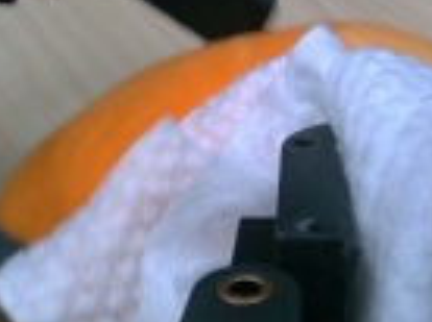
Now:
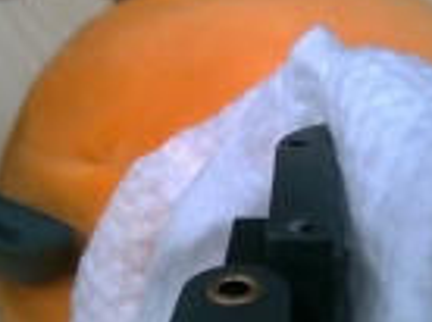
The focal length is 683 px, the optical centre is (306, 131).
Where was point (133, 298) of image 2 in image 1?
out of view
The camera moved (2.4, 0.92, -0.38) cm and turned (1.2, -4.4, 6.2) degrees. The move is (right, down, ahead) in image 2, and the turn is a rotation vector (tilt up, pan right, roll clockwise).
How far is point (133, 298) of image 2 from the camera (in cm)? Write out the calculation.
In image 1: out of view, so can't triangulate
Depth by eye ≈ 10.0 cm
